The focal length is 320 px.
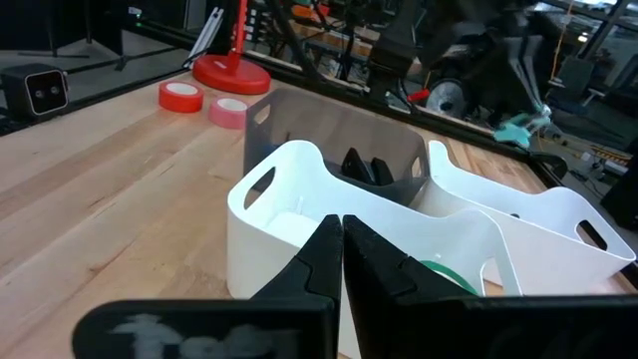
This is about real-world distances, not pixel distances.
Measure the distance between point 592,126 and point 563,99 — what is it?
1.534ft

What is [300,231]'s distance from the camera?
31.8 cm

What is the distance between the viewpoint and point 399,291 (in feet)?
0.20

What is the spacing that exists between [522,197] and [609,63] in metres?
4.49

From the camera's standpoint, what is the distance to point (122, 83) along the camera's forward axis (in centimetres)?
49.4

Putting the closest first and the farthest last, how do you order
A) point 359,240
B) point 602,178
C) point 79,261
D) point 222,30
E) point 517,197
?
point 359,240, point 79,261, point 517,197, point 222,30, point 602,178

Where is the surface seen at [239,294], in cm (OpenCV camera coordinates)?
(-5.5, 8.1, 22.8)

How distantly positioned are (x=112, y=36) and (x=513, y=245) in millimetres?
3424

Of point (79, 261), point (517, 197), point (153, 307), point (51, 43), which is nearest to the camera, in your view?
point (153, 307)

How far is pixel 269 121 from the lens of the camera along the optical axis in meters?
0.42

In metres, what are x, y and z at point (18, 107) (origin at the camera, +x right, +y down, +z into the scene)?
(-0.307, -0.075, 0.329)

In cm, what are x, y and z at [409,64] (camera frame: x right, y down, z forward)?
(18.4, -23.4, 65.1)

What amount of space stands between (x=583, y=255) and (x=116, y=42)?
344.1cm

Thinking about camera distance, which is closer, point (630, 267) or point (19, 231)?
point (19, 231)

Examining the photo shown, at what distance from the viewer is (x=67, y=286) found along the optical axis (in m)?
0.21

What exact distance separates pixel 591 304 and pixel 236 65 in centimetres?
66.1

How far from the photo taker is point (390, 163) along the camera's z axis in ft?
1.42

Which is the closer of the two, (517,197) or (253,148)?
(253,148)

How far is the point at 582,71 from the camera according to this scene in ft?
11.97

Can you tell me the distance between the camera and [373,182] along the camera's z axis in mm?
383

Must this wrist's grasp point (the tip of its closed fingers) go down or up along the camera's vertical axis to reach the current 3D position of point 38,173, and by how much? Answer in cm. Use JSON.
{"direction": "up", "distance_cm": 2.5}

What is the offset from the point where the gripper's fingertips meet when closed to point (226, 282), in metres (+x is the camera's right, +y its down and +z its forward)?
(-0.081, 0.060, 0.139)

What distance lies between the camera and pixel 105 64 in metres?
2.53

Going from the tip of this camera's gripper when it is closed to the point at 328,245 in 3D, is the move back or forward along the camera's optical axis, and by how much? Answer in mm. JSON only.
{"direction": "back", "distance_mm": 28}

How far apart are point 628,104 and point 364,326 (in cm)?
500.3

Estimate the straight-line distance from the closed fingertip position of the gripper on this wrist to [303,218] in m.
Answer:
0.23

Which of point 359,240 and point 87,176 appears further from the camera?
point 87,176
